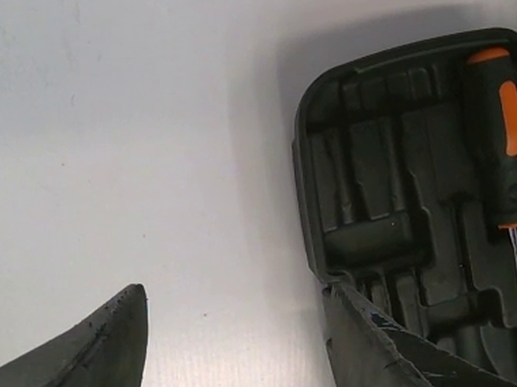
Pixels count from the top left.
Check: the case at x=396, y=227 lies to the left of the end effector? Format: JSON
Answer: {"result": false}
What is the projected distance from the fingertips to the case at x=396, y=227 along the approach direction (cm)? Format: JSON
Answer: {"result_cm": 10.6}
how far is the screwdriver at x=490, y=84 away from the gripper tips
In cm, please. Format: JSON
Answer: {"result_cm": 20.9}
